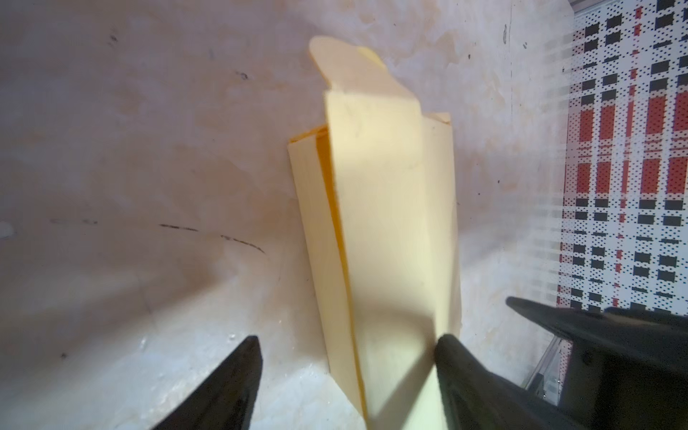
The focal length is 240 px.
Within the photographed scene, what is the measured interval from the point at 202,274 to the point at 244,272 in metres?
0.019

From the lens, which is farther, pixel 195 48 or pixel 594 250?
pixel 594 250

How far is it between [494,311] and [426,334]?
1.054ft

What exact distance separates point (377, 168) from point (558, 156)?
627mm

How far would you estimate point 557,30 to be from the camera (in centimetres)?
44.8

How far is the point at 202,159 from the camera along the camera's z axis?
11.0cm

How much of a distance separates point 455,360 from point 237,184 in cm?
11.4

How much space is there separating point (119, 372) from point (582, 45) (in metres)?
0.892

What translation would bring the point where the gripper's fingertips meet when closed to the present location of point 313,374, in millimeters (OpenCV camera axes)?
(-22, 47, 63)

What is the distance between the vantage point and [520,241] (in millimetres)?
394

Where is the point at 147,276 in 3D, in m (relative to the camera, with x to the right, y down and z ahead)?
(-0.084, 0.025, 0.101)

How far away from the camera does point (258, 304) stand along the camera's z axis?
13.1cm

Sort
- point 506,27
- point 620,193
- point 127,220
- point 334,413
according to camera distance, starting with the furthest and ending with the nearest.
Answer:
1. point 620,193
2. point 506,27
3. point 334,413
4. point 127,220

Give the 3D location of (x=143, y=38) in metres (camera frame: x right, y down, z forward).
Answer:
(-0.081, -0.064, 0.095)

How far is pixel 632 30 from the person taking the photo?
0.502 meters

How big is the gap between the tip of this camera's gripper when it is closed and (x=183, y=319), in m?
0.076

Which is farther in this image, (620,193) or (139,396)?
(620,193)

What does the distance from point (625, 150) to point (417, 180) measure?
2.443 feet

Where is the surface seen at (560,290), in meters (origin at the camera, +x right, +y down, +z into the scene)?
(0.567, 0.197, 0.649)

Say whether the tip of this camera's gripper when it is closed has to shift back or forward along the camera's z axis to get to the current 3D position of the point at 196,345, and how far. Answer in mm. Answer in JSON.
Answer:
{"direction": "forward", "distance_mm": 20}

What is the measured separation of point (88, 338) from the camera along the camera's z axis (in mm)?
91

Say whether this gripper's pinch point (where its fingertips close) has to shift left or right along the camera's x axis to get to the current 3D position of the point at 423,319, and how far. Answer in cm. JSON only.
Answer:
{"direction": "right", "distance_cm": 2.8}

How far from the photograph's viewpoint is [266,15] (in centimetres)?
12.3

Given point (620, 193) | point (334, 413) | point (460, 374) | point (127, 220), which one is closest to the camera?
point (460, 374)

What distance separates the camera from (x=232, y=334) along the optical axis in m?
0.124

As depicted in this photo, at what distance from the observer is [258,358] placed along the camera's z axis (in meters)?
0.097
